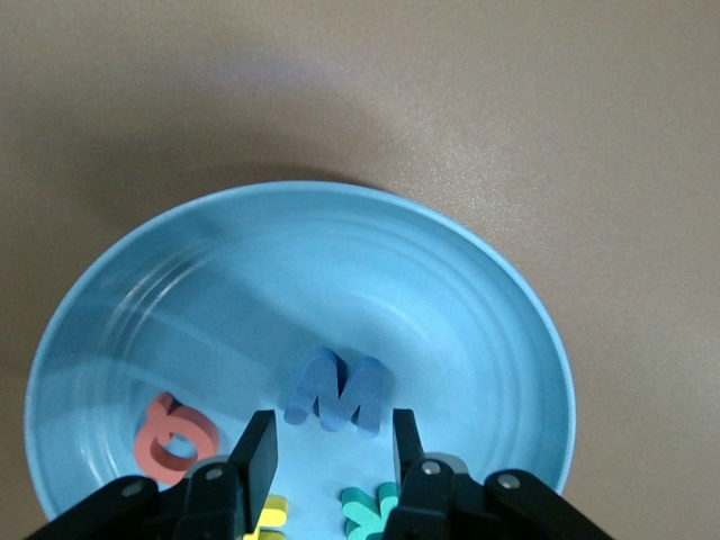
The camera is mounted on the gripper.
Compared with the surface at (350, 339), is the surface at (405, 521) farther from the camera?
No.
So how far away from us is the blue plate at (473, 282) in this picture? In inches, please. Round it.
6 inches.
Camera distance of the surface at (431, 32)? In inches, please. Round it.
6 inches.
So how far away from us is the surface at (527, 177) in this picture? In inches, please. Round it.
6 inches.
